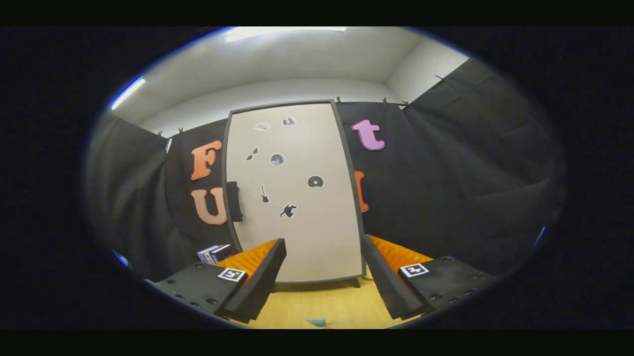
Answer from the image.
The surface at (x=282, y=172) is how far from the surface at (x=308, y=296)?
534 mm
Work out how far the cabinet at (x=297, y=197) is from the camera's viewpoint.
461 mm
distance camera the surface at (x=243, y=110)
483 mm
